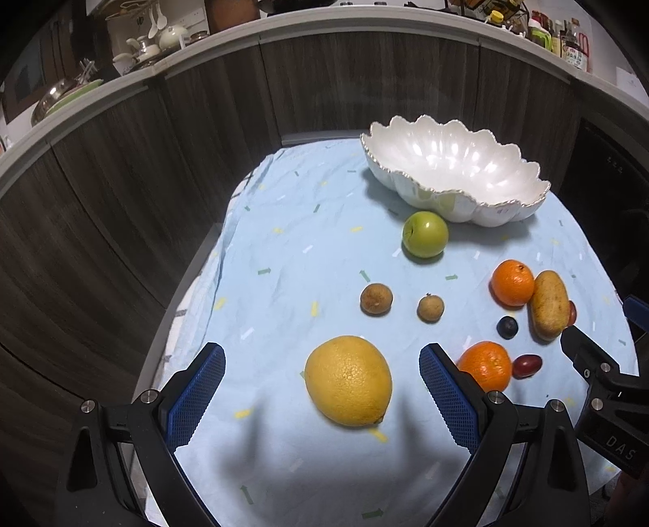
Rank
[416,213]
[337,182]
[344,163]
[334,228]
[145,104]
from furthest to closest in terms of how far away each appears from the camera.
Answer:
[145,104], [344,163], [337,182], [334,228], [416,213]

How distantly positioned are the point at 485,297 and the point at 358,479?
19.6 centimetres

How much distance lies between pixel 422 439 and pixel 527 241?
0.274 m

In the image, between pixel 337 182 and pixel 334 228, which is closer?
pixel 334 228

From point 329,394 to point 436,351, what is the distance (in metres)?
0.067

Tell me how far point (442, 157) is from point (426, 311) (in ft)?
1.055

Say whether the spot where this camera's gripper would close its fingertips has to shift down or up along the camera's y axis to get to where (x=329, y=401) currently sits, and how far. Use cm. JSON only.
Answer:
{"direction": "down", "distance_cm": 3.8}

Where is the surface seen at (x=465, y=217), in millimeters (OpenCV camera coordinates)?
(155, -63, 232)

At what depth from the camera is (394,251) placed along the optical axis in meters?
0.256

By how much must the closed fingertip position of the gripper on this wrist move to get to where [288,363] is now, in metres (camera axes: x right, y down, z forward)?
(-0.026, 0.034, 0.058)

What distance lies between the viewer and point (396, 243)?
0.264 m

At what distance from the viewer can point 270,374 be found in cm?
18.3

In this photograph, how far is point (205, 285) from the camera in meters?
0.247

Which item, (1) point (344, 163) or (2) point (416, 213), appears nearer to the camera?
(2) point (416, 213)

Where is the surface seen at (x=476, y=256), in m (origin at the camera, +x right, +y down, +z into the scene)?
(0.172, -0.021, 0.239)

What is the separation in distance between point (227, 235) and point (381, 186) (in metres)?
0.222

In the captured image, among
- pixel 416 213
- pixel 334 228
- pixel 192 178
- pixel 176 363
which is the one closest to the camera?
pixel 176 363

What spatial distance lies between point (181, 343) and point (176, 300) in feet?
2.295

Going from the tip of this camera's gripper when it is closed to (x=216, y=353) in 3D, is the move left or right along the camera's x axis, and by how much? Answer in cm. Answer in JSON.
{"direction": "left", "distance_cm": 4.5}

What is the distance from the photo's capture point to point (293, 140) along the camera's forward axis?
67.5cm

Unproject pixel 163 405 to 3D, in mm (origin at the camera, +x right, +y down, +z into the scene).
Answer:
(-51, 42, 61)

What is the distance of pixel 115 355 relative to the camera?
1.630 feet

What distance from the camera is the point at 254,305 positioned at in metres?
0.227

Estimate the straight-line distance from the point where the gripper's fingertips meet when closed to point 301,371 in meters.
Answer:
0.068

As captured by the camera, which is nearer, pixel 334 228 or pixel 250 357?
pixel 250 357

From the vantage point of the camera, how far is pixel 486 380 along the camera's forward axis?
13.2cm

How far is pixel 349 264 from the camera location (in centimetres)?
25.0
